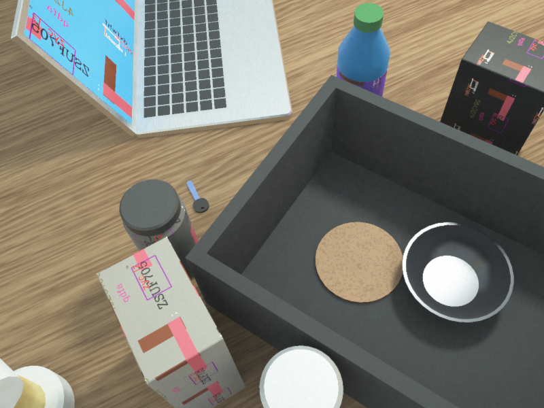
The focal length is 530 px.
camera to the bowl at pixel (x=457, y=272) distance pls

Around 57.7 cm.

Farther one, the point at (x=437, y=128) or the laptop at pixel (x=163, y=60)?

the laptop at pixel (x=163, y=60)

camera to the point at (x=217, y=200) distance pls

64.8 cm, roughly.

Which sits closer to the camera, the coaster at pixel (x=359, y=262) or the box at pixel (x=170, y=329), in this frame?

Closer: the box

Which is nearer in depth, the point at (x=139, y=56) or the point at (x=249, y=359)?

Closer: the point at (x=249, y=359)

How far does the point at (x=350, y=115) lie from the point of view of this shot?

About 59.4 cm.

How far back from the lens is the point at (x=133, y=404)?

That's 53.2 cm.

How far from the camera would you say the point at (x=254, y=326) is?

Roughly 52.8 cm from the viewpoint.

